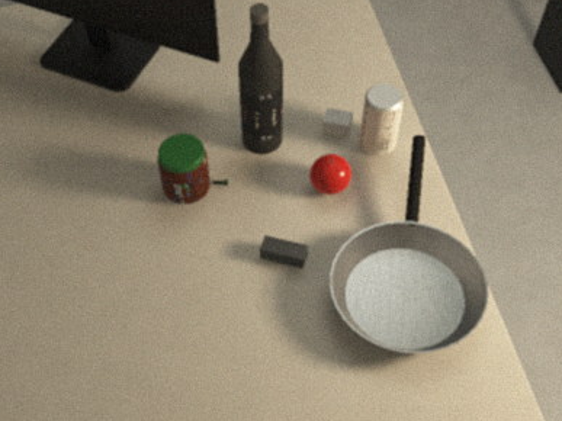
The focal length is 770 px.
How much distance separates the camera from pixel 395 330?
4.027ft

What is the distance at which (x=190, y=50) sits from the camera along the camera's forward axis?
147.9 centimetres

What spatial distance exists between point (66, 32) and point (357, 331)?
0.930 metres

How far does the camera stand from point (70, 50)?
1.607 metres

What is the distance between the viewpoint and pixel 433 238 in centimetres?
130.0

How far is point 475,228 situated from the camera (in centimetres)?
229.2

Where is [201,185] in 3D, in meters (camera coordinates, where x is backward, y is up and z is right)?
(-1.349, 0.044, -0.140)

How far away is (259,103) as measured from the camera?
4.396ft

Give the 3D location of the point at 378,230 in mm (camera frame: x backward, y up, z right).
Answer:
(-1299, -33, 158)

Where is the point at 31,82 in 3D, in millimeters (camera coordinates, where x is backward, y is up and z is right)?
(-1566, 268, -516)

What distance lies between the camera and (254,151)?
144.4 cm

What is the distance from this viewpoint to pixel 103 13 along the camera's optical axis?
150.4 centimetres

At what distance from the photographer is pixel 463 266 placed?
1.275m
